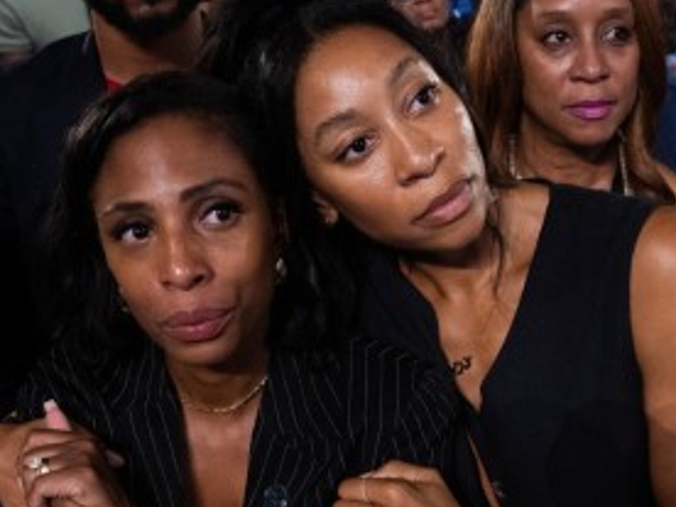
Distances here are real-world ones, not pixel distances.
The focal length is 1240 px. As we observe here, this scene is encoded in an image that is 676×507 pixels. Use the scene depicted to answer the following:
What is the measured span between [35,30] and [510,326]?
289 centimetres

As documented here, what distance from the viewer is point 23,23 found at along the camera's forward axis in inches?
169

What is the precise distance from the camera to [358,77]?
5.79 ft

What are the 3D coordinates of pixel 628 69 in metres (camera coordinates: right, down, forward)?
(0.59, -0.37, 2.52)

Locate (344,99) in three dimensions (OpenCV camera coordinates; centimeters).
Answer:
(1, -22, 176)

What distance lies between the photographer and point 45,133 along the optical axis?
2603mm

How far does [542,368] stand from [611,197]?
290 mm

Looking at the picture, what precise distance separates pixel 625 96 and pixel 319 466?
4.09 ft

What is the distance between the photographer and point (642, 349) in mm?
1754

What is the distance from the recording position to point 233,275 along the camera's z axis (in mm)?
1627

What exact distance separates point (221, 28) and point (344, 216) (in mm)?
436

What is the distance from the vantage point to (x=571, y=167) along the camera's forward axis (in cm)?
259

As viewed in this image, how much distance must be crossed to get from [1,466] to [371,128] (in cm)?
69

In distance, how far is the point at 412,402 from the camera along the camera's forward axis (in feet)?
5.41

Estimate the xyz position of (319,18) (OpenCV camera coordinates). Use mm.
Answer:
(-27, -348, 1832)

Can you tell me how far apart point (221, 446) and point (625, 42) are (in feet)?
4.25

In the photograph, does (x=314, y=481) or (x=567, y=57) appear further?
(x=567, y=57)

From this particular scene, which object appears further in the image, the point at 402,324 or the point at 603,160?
the point at 603,160

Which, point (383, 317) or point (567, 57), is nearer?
point (383, 317)

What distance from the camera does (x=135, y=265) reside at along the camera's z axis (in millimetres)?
1626

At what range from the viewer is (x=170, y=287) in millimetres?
1595
